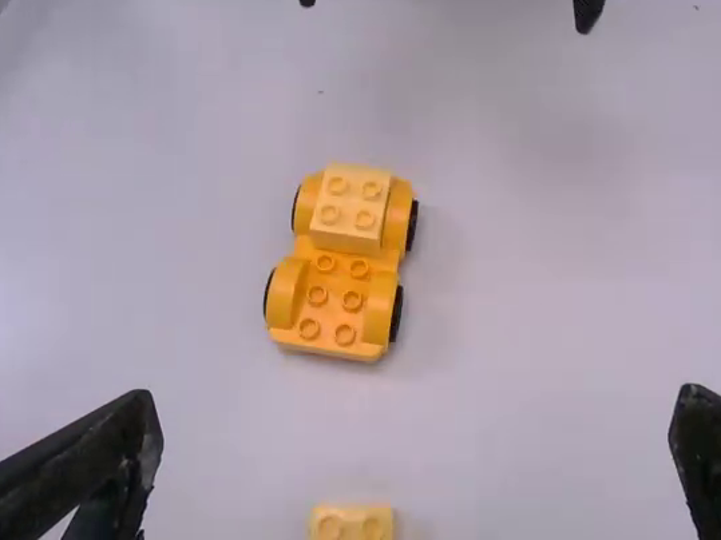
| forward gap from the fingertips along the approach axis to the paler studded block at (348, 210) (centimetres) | 15.4 |
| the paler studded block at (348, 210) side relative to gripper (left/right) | left |
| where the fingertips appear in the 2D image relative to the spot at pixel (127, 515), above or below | above |
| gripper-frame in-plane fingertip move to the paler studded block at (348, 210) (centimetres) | 3.2 left / 2.8 down |
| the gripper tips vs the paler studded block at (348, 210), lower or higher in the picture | lower |
